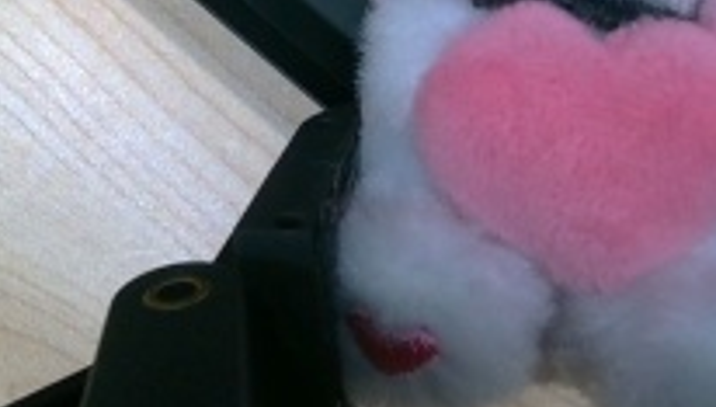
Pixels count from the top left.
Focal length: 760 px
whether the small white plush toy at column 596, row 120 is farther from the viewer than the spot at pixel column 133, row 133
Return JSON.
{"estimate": false}
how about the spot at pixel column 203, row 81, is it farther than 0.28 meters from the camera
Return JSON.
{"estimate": false}
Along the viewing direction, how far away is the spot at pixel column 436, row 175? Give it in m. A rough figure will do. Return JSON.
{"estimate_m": 0.07}
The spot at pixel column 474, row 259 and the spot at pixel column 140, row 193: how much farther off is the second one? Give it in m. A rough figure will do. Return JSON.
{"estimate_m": 0.09}
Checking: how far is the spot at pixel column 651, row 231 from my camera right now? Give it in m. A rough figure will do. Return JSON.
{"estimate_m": 0.07}
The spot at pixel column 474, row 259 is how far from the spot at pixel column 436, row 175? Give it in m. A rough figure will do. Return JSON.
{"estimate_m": 0.01}
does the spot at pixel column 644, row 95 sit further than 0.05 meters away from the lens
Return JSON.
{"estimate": true}
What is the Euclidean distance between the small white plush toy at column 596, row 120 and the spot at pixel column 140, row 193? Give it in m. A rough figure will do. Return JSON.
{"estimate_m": 0.12}
